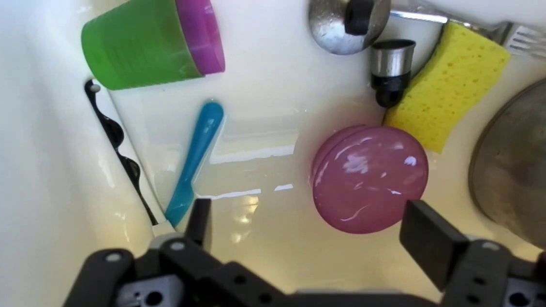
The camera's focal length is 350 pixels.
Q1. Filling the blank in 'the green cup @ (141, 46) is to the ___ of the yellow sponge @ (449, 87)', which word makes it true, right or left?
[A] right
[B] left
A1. [B] left

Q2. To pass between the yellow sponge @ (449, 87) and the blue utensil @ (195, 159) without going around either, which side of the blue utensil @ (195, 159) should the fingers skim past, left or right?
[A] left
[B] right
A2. [B] right

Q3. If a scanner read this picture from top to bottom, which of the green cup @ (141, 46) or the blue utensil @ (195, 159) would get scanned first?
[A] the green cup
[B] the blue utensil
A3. [A] the green cup

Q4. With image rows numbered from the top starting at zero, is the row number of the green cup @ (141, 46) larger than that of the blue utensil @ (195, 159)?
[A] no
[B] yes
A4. [A] no

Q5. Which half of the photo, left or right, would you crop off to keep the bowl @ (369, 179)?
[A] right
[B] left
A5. [B] left

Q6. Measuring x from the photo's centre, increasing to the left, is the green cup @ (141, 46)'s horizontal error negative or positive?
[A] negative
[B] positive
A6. [B] positive

